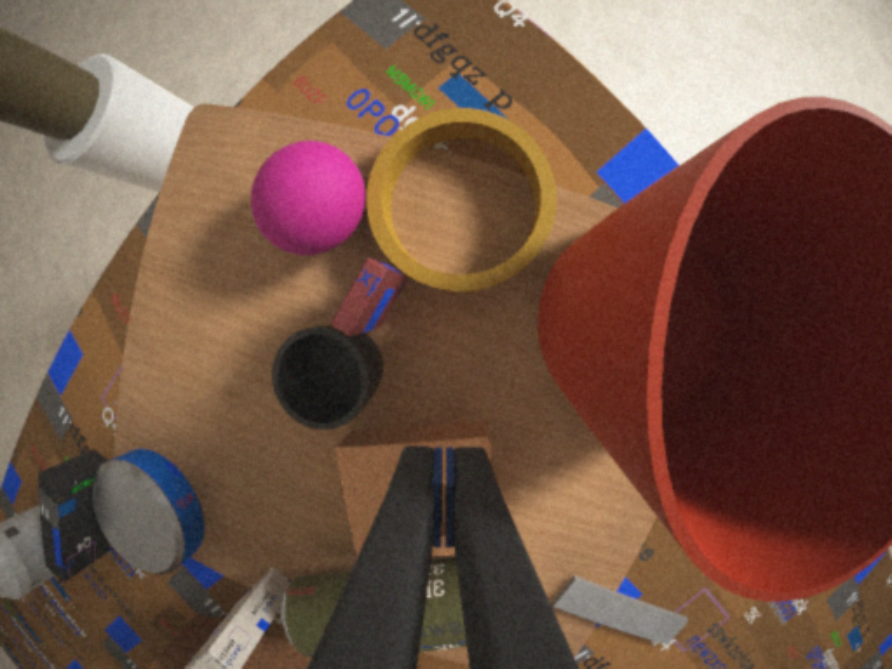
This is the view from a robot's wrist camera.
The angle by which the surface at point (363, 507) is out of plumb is 90°.
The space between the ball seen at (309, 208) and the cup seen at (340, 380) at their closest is 35 mm.
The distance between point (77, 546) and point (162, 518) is 107 mm.
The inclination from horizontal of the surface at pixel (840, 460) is 90°.
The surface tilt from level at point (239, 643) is 90°.
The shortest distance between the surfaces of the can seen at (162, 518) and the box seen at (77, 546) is 7 mm.
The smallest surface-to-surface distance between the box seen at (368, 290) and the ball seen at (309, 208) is 23 mm.
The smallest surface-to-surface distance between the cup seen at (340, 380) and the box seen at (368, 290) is 5 mm.
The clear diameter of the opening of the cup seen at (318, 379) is 41 mm.
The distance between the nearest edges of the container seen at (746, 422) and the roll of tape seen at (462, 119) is 11 mm.
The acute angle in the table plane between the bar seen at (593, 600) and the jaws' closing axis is 28°.
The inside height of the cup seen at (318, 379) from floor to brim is 35 mm.
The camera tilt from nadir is 6°.
